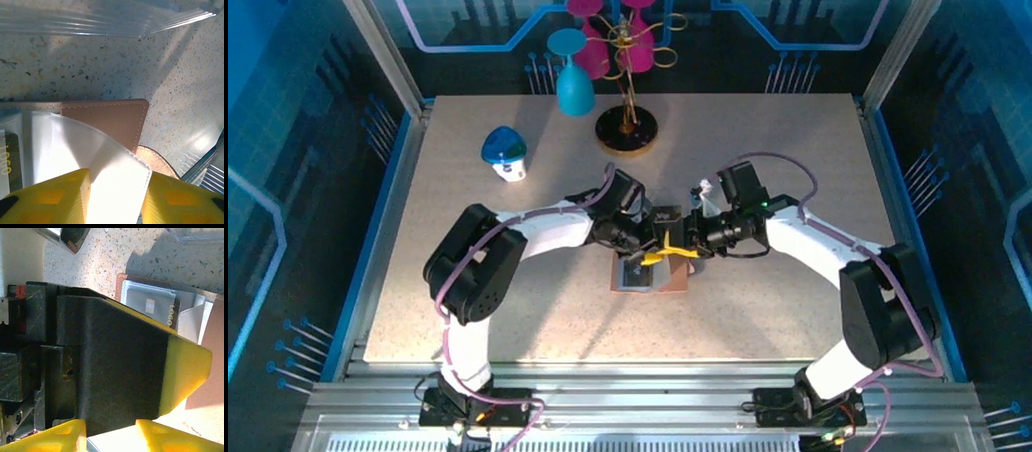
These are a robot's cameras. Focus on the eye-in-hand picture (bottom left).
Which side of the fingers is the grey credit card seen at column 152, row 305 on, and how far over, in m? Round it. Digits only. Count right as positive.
0.03
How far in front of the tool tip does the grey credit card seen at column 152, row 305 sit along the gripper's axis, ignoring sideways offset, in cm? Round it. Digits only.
10
